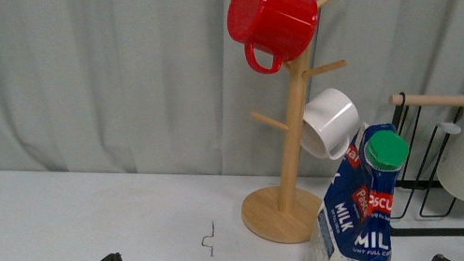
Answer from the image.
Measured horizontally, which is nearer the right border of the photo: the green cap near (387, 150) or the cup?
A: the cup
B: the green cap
B
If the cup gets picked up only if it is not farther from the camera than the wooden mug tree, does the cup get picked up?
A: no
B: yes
B
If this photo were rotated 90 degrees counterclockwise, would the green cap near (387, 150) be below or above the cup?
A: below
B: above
B
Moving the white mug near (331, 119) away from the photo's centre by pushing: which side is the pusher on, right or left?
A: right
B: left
B
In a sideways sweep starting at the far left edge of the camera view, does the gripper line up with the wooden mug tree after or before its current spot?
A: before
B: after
B
